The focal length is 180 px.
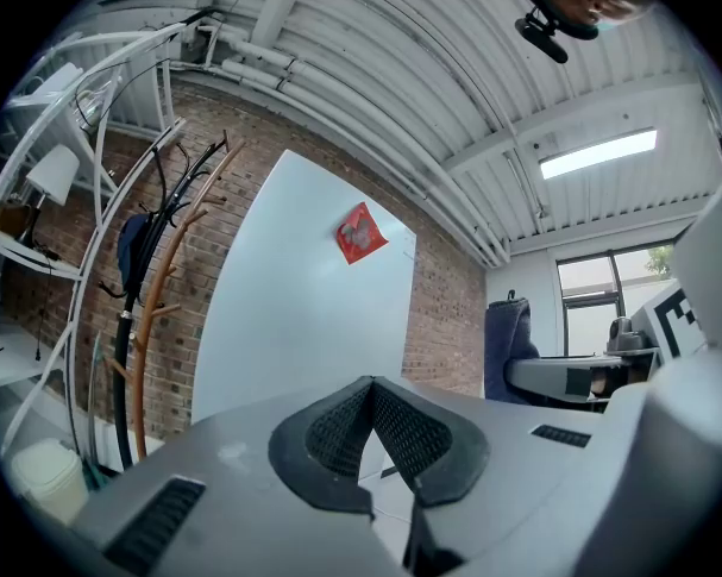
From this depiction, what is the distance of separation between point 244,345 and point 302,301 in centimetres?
14.2

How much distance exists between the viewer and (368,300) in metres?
0.470

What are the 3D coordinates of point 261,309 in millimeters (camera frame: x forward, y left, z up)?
(320, 191, -41)

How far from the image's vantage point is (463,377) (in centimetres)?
187.5

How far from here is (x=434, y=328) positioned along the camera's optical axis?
1.627 metres

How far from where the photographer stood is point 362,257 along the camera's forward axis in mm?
465

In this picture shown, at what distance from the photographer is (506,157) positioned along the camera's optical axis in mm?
1220

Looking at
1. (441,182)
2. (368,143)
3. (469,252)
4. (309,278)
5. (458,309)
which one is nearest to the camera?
(309,278)

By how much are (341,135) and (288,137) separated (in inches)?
15.23

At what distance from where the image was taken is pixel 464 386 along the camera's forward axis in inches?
74.03

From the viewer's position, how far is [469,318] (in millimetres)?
2098

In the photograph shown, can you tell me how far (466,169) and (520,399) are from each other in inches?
74.80

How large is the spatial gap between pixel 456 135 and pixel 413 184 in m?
0.629

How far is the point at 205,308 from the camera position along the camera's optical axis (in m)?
0.696

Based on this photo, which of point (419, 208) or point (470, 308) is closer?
point (419, 208)

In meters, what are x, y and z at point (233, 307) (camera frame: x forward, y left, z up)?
(0.291, 0.232, -0.034)

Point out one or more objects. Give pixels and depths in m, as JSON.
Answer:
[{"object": "fridge", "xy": [306, 296], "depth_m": 0.375}]

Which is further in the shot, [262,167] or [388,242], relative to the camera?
[262,167]
